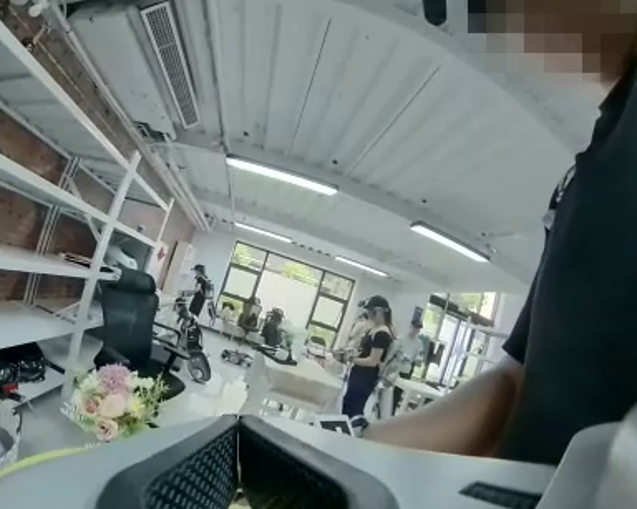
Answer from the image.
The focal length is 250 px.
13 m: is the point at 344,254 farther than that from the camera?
No.
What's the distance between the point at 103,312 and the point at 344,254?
About 4.36 m.
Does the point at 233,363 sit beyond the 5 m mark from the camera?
No.
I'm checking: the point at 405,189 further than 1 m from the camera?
Yes.
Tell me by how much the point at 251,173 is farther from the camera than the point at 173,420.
About 1.94 m.
